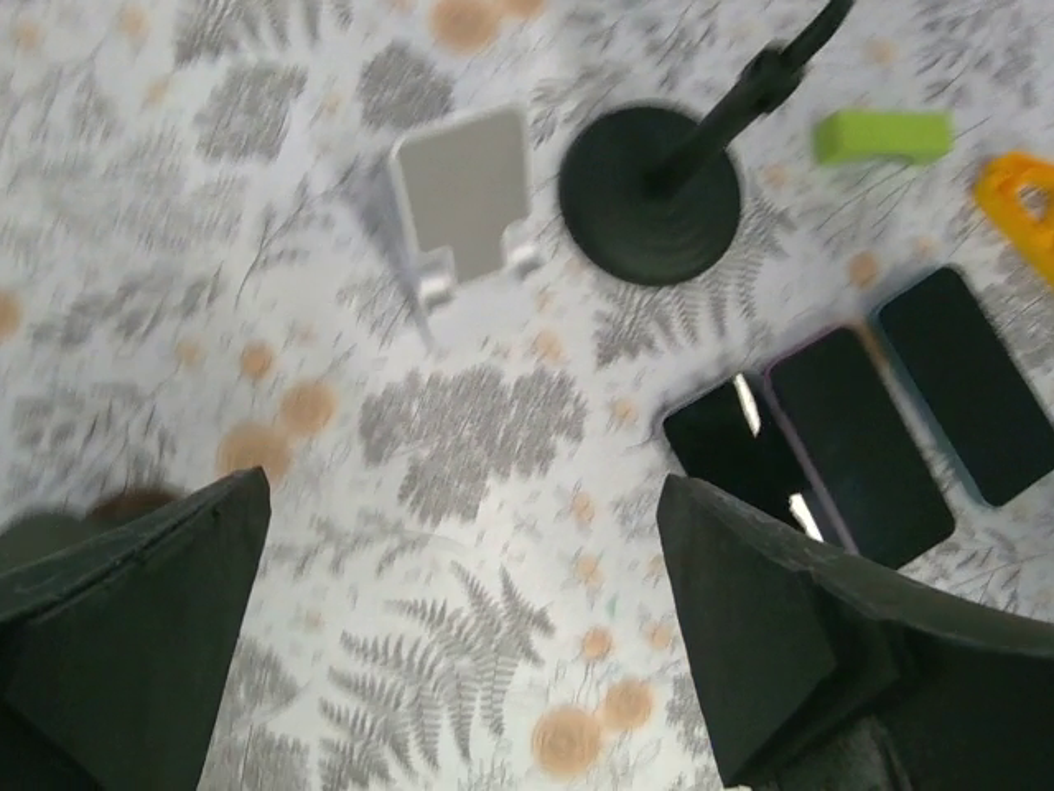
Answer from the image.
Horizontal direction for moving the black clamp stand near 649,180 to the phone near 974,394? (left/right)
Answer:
right
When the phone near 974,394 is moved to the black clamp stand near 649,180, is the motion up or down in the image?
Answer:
up
